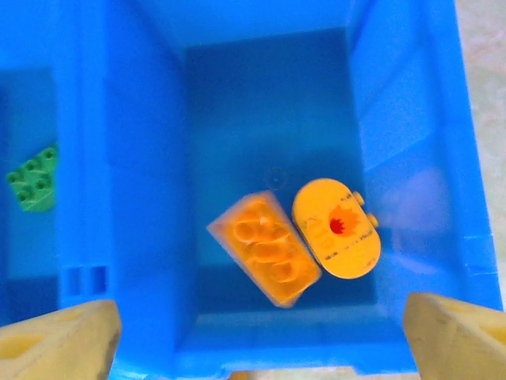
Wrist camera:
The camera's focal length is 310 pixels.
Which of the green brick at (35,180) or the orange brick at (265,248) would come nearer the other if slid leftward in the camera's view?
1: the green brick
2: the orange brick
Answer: 2
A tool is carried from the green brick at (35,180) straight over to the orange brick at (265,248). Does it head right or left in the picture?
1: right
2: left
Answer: 1
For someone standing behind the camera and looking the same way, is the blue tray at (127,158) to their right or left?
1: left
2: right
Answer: 1
